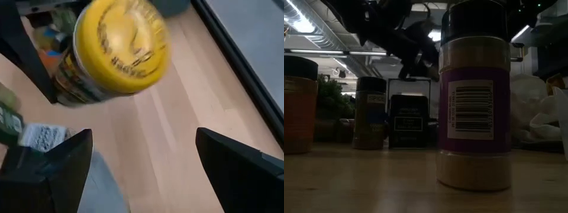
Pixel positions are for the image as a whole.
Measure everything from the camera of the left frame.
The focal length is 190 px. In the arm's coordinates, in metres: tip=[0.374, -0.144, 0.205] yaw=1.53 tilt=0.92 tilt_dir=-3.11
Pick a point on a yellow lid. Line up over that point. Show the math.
Yellow lid: pixel (119, 44)
Where the gripper would land: (143, 191)
Offset right in the image ≈ -0.009 m
Offset up in the image ≈ 0.036 m
Image right, in the arm's axes = (cos(yaw), sin(yaw)) = (cos(1.53), sin(1.53)) = (0.041, 0.999)
Image up, in the arm's axes = (-sin(yaw), cos(yaw)) = (-0.999, 0.041)
Move = offset right * image right + offset up * image up = -0.009 * (0.041, 0.999) + 0.036 * (-0.999, 0.041) = (-0.036, -0.008) m
New position = tip + move = (0.374, -0.144) + (-0.036, -0.008) = (0.338, -0.152) m
Distance to move = sqrt((-0.036)^2 + (-0.008)^2) = 0.037 m
Lined up before moving (within 0.02 m)? 0.037 >= 0.02, so no
